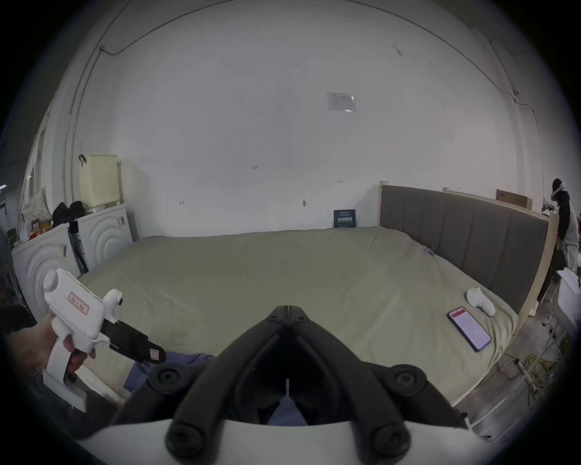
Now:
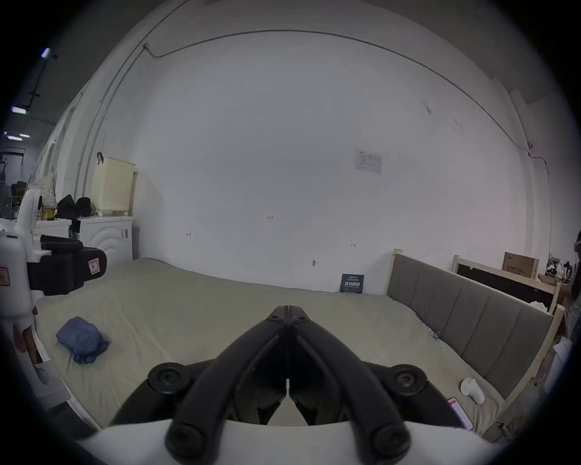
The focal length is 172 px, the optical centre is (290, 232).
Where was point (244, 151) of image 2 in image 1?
[220, 113]
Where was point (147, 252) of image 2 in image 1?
[145, 231]
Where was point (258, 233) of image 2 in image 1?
[246, 185]
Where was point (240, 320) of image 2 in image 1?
[241, 260]
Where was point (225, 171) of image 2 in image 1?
[204, 135]
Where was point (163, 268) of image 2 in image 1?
[163, 240]
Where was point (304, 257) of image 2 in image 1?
[294, 199]
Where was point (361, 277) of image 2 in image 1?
[353, 211]
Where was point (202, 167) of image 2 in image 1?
[182, 137]
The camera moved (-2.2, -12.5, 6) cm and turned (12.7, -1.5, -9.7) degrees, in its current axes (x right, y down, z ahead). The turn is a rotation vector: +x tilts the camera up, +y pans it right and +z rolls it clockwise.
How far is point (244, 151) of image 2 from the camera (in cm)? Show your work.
In image 1: (220, 113)
Lens distortion: too large to triangulate
Depth by eye ≈ 115.0 cm
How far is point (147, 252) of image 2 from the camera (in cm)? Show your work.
In image 1: (145, 231)
Lens distortion: too large to triangulate
Depth by eye ≈ 121.3 cm
